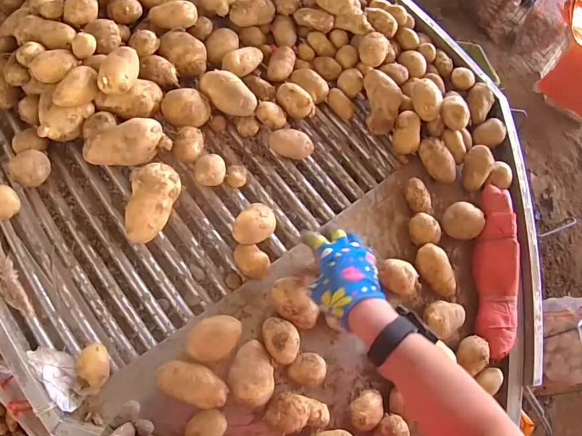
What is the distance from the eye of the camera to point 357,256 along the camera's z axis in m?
0.515

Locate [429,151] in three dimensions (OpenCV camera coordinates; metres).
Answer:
(0.243, -0.117, 0.686)

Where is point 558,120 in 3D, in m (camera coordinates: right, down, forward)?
(1.811, -0.665, 2.277)

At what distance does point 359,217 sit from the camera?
2.172 ft

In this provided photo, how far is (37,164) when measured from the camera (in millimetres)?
543

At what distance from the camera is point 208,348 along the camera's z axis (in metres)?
0.502

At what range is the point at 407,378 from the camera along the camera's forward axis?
1.334ft

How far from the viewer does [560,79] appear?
2110 mm

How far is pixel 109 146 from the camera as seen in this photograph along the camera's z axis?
1.842ft

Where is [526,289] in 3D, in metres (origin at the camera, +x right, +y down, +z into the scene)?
(0.433, 0.117, 0.655)

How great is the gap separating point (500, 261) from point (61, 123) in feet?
2.457

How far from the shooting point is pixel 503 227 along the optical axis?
2.104 feet

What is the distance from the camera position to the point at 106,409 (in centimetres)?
49.3
